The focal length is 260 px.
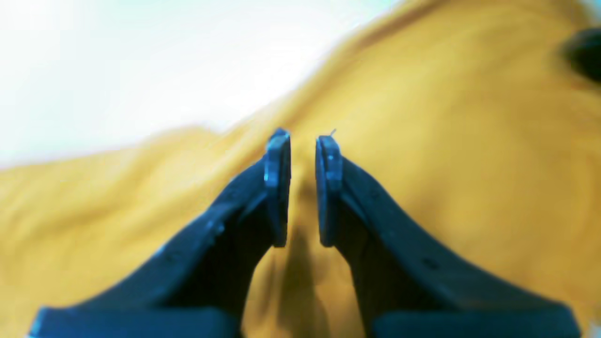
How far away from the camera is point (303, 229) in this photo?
0.482ft

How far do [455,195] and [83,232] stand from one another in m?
0.215

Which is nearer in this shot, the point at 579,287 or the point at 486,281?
the point at 486,281

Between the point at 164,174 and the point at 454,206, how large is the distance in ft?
0.569

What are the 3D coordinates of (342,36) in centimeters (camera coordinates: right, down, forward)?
(2.6, -9.7, 18.3)

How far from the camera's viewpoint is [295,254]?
0.470 ft

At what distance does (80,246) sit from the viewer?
14.0cm

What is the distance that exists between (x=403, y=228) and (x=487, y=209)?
0.120 meters

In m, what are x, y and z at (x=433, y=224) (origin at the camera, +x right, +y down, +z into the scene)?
(0.073, 0.030, 0.147)

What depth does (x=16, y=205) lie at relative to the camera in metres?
0.142

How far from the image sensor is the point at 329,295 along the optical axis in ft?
0.455

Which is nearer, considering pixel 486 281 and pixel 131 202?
pixel 486 281

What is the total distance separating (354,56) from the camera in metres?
0.180

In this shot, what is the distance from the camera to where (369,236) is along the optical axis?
0.219 feet

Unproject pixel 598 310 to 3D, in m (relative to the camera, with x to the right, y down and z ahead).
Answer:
(0.164, 0.077, 0.137)

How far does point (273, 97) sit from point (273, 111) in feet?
0.034

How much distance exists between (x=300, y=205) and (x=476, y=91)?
0.463 feet

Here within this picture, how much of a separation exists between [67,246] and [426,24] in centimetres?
27.4

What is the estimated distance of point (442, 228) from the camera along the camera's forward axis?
0.480 feet

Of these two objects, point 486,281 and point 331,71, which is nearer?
point 486,281

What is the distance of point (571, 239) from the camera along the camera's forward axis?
14.6 cm
